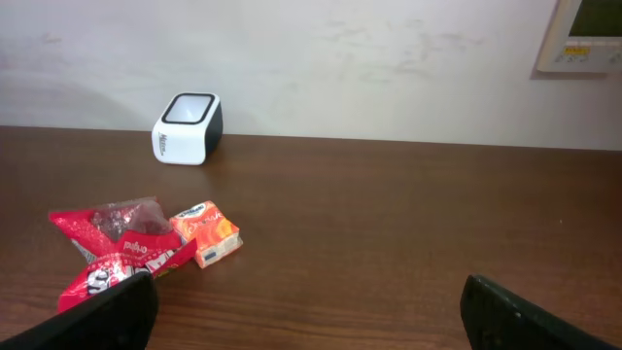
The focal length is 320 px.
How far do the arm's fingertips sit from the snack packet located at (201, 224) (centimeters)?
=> 27.3
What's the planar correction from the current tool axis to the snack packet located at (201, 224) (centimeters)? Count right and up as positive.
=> [-11.7, -12.0]
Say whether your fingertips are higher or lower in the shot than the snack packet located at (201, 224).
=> lower
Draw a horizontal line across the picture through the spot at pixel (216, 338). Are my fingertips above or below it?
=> above
